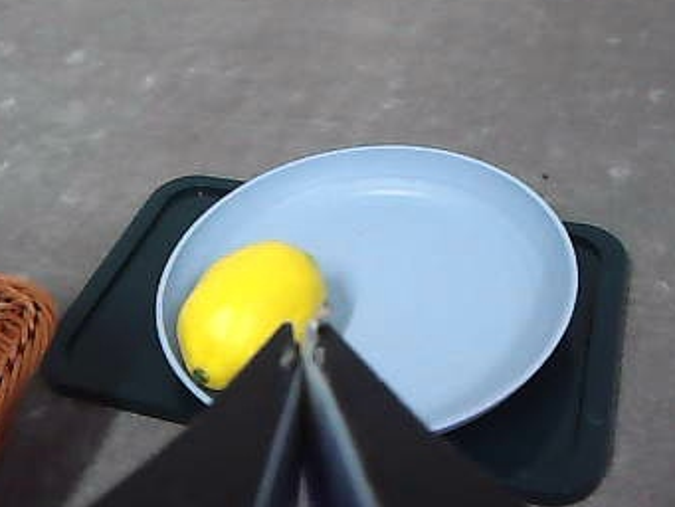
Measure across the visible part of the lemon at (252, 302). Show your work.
Physical size ~ 7.1 cm
Edges: (181, 349), (314, 262)
Apparent size = sqrt((314 - 181)**2 + (349 - 262)**2) = 159 px
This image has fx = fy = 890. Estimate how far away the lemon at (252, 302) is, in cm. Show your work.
Distance from the camera = focal length * physical size / apparent size = 890 * 7.1 / 159 = 39.7 cm
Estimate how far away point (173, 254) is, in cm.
45.5
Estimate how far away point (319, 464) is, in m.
0.110
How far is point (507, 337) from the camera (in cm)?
40.4
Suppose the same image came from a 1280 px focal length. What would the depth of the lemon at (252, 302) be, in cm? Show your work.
Distance from the camera = focal length * physical size / apparent size = 1280 * 7.1 / 159 = 57.2 cm
